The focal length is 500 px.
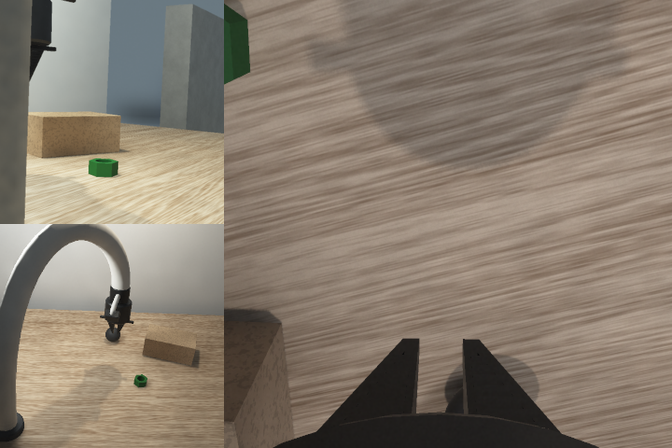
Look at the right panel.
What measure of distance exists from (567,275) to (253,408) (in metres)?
0.177

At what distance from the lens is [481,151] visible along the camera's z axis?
0.246m

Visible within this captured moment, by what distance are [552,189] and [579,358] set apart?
11.4cm

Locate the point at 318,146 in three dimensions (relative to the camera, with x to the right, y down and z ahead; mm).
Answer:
(-63, -38, 245)

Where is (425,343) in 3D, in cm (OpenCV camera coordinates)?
(-1.4, 7.1, 29.8)

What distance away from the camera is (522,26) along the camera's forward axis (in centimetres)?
22.1

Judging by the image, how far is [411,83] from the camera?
23.2 cm

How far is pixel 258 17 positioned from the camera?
219mm

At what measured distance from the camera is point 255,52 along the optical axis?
8.88 inches

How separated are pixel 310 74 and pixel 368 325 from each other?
0.143 meters

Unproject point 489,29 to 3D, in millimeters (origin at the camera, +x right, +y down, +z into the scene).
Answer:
(18, -86, 221)

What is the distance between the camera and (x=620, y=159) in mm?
248

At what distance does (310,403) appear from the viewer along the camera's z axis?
31.9cm

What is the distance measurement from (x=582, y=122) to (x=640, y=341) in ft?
0.466

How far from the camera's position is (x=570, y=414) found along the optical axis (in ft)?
1.062

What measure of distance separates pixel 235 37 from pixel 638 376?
0.287 m

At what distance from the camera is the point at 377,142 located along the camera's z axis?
244mm
